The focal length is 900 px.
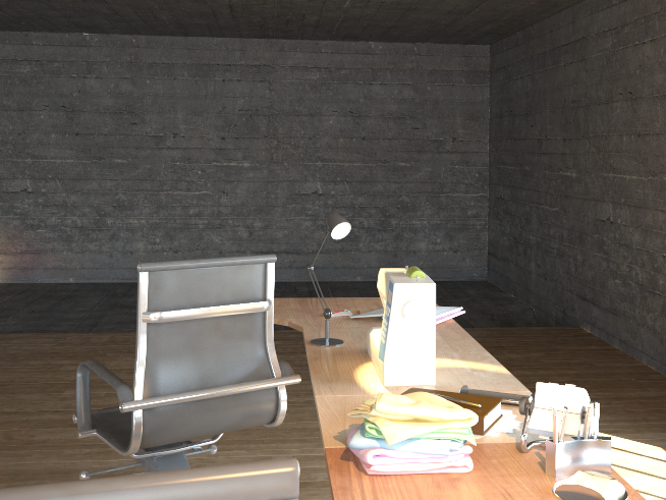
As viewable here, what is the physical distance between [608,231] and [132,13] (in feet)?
14.7

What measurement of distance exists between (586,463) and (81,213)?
844 cm

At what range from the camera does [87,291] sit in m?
9.05

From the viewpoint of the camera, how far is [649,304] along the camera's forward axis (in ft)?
18.6

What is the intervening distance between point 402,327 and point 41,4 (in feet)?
20.2

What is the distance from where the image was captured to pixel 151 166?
955 cm

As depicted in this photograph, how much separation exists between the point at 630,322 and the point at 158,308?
4.14m

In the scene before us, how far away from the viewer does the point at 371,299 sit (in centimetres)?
368

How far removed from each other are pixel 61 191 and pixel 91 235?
55 centimetres

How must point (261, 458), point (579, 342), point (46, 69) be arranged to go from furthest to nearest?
point (46, 69)
point (579, 342)
point (261, 458)

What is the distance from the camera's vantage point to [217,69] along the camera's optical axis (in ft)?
31.1

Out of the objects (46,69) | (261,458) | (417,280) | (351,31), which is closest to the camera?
(417,280)

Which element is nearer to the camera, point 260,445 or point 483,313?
point 260,445

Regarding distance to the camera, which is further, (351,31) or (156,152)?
(156,152)

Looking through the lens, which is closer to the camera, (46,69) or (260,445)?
(260,445)

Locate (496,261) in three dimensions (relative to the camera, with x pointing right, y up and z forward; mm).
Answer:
(1728, -118, 9516)

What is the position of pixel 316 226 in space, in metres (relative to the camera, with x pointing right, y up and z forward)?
(-0.18, 0.26, 9.74)

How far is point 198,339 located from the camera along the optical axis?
2.74 m

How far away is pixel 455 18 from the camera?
25.4 feet

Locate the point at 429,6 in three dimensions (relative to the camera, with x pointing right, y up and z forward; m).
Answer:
(0.78, 1.97, 7.10)

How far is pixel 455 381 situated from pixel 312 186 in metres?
7.37

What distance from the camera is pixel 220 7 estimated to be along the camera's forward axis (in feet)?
24.3

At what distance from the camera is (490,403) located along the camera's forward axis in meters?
2.05
